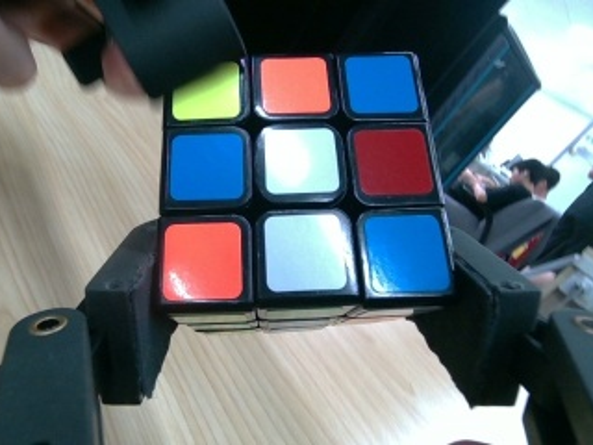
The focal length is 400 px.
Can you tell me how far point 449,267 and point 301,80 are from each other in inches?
1.93

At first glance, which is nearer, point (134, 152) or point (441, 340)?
point (441, 340)

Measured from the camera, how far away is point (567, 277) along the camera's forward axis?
1.362m

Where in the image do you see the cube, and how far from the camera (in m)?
(304, 175), 0.082 m

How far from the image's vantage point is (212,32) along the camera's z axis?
8.2 cm

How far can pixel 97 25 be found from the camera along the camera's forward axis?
0.494 feet

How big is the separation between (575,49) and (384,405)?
5026 millimetres

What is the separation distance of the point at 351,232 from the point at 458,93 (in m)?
1.564

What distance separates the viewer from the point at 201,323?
82 mm

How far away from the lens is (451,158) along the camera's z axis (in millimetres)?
1862

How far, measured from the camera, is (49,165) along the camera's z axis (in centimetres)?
23.0

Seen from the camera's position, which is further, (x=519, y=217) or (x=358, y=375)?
(x=519, y=217)

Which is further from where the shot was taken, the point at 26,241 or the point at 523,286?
the point at 26,241

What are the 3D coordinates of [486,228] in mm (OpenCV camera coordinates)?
(1375, 47, 3067)

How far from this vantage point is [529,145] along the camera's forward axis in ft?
13.851

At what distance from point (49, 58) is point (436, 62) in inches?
49.74

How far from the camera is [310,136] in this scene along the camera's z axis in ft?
0.277

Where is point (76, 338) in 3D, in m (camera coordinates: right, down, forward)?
(-0.033, 0.018, 0.058)
